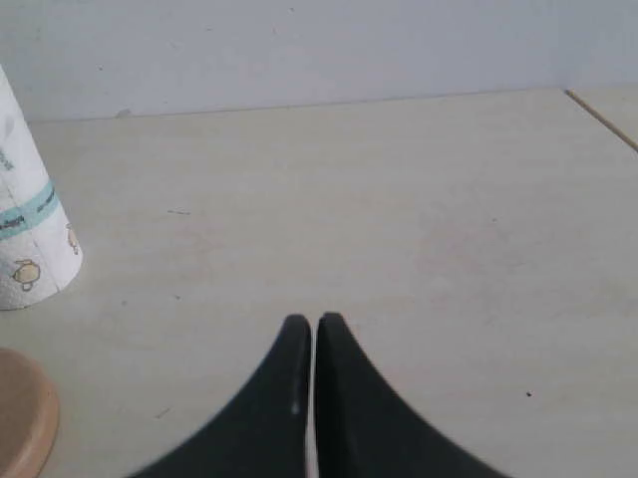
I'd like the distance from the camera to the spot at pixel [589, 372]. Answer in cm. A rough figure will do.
The spot at pixel [589, 372] sits about 31 cm away.
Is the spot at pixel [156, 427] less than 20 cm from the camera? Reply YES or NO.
NO.
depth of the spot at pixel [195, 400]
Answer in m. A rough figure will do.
That's 0.30 m.
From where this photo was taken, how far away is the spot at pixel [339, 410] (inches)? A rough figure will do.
The depth is 3 in.
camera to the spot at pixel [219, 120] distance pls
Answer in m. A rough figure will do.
It's roughly 0.65 m from the lens.
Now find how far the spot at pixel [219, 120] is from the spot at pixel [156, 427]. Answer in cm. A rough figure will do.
Approximately 44 cm.
